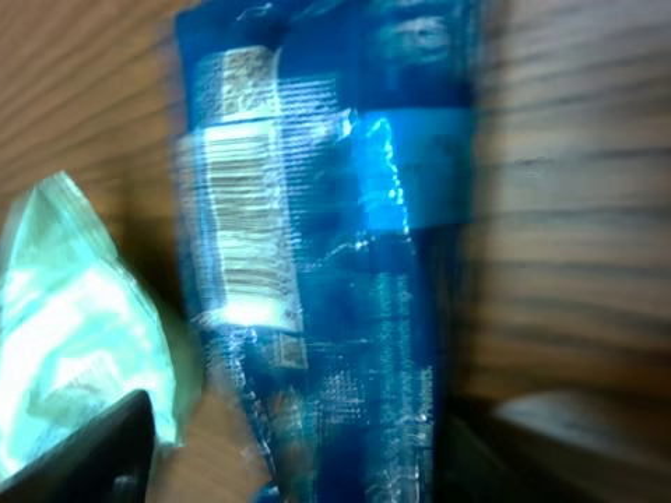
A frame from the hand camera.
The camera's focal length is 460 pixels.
Query: How far back from the lens is the point at (x=329, y=282) (cm)?
Result: The point at (x=329, y=282) sits about 7.5 cm away.
Query: Checking: how far is the point at (x=267, y=234) from the point at (x=329, y=282) (cm)?
Result: I get 1.3 cm.
Query: What is the distance between the camera and the point at (x=482, y=452) (cm)?
Result: About 6.9 cm from the camera.
